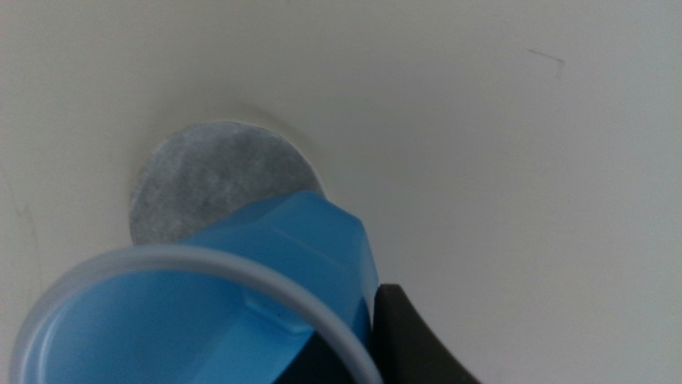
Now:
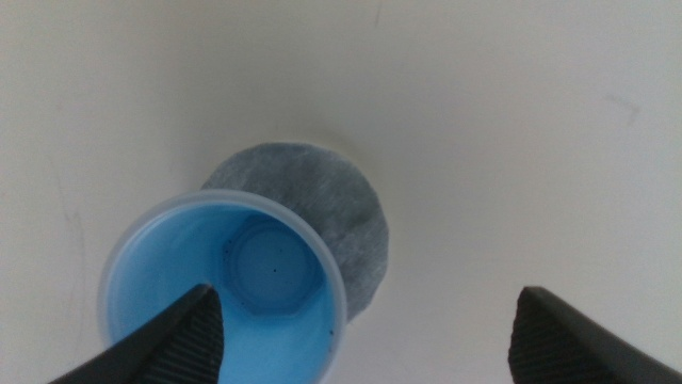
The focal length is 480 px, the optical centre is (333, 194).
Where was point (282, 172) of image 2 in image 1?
[215, 152]
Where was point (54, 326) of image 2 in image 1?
[14, 319]
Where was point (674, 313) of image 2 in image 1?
[620, 266]
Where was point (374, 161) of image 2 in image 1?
[306, 135]
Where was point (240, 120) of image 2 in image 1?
[171, 103]
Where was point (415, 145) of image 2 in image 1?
[345, 116]
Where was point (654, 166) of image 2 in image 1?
[588, 118]
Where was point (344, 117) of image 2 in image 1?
[273, 93]
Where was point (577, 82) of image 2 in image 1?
[501, 38]
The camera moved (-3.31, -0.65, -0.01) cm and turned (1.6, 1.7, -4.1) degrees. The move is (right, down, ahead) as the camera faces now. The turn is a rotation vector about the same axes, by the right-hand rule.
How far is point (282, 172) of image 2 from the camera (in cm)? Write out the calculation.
Same point in image 1: (215, 152)
Lens distortion: small
Corrected for the turn = (215, 152) rotated by (-1.6, -1.7, 4.1) degrees = (203, 156)
Disparity in x = 203 − 282 = -79 px
Pixels from centre = 203 − 333 = -130 px
Depth = (focal length × move right − pixels from centre × move ahead) / disparity = (480 × (-3.31) − (-130) × (-0.01)) / (-79) = (-1588.8 − 1.3) / (-79) = -1590.1 / (-79) = 20.1 cm
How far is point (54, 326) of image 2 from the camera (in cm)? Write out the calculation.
Same point in image 1: (14, 319)
Lens distortion: small
Corrected for the turn = (14, 319) rotated by (-1.6, -1.7, 4.1) degrees = (-18, 312)
Disparity in x = -18 − 54 = -72 px
Pixels from centre = -18 − 333 = -351 px
Depth = (focal length × move right − pixels from centre × move ahead) / disparity = (480 × (-3.31) − (-351) × (-0.01)) / (-72) = (-1588.8 − 3.51) / (-72) = -1592.31 / (-72) = 22.1 cm
